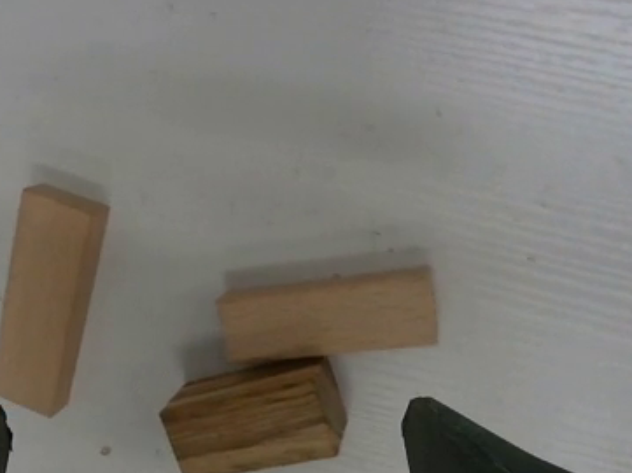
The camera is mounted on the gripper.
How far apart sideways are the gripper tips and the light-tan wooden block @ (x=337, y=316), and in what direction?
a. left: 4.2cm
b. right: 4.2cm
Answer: b. right: 4.2cm
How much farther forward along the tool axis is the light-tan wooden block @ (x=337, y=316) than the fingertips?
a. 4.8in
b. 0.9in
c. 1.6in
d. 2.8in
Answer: d. 2.8in
